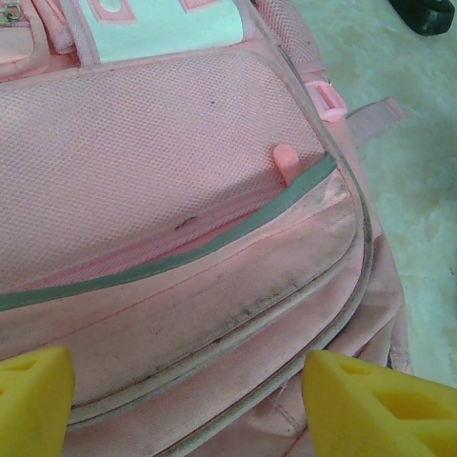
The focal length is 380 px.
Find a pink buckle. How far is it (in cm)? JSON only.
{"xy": [329, 105], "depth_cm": 26.9}
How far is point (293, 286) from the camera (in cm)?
16.3
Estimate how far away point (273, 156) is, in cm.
20.0
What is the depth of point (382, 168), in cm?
33.1
